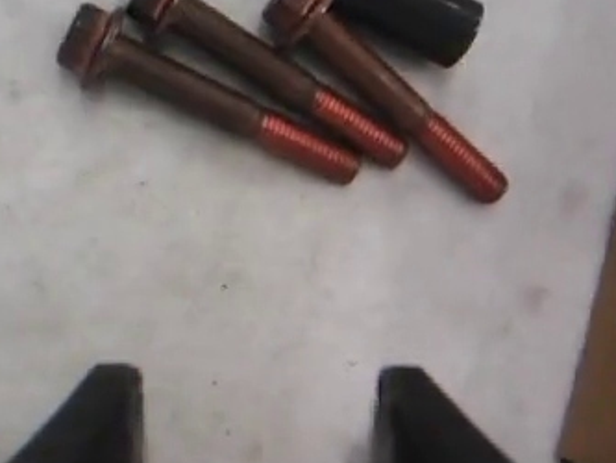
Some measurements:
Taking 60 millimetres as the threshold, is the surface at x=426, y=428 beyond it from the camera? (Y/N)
Y
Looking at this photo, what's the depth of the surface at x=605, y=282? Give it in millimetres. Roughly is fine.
~235 millimetres
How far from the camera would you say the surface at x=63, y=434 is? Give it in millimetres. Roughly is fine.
~95 millimetres
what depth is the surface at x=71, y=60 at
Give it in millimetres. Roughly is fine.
~192 millimetres
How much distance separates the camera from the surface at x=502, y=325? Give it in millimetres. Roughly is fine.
~233 millimetres
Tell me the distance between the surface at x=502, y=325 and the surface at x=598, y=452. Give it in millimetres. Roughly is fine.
~36 millimetres
